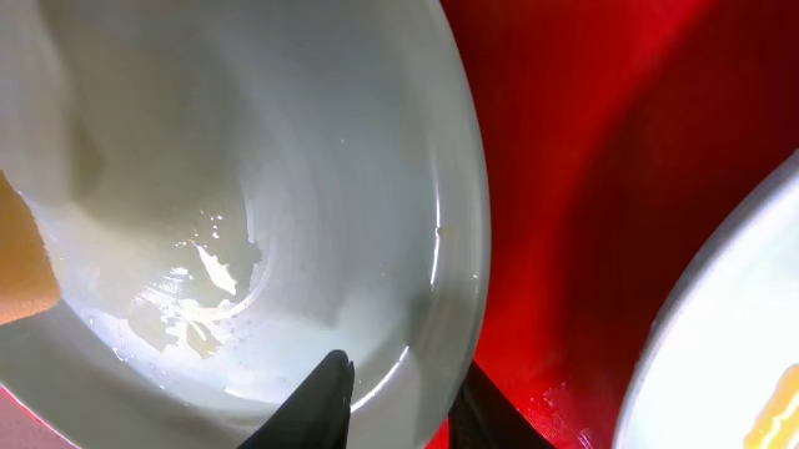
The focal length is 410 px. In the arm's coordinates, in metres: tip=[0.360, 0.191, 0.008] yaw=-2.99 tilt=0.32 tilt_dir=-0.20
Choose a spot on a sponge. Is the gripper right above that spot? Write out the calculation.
Sponge: at (29, 286)
Going straight down, the gripper lands at: (402, 356)
Error right in the image ~ -0.098 m
Error up in the image ~ 0.013 m
Image right, in the arm's axes = (cos(yaw), sin(yaw)) = (cos(-2.99), sin(-2.99)) = (-0.989, -0.151)
Image up, in the arm's axes = (-sin(yaw), cos(yaw)) = (0.151, -0.989)
Move = error right * image right + error up * image up = -0.098 * (-0.989, -0.151) + 0.013 * (0.151, -0.989) = (0.099, 0.002) m
Goal = tip + move = (0.360, 0.191) + (0.099, 0.002) = (0.459, 0.193) m
Distance to move = sqrt(0.099**2 + 0.002**2) = 0.099 m
Lined up (within 0.02 m)? 0.099 >= 0.02, so no
